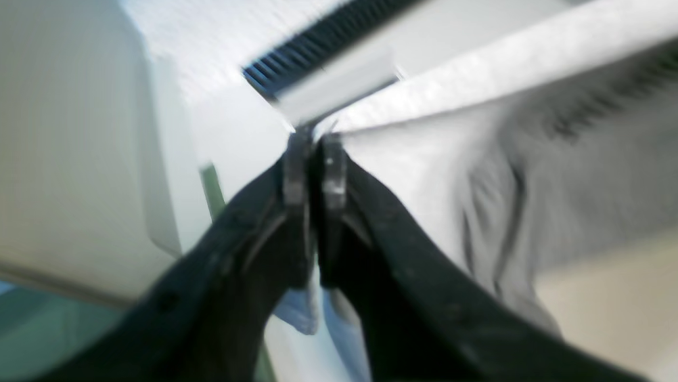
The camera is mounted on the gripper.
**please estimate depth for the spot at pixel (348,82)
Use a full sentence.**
In this image, the depth of the spot at pixel (348,82) is roughly 0.686 m.

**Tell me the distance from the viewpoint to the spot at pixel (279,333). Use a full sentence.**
The distance between the lens and the spot at pixel (279,333) is 0.501 m.

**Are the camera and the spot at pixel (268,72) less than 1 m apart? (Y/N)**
Y

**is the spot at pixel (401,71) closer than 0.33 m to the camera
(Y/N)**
N

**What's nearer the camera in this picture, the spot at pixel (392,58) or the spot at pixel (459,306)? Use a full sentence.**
Measured from the camera, the closer of the spot at pixel (392,58) and the spot at pixel (459,306) is the spot at pixel (459,306).

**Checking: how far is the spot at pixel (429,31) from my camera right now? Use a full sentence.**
The camera's distance to the spot at pixel (429,31) comes out to 0.693 m.

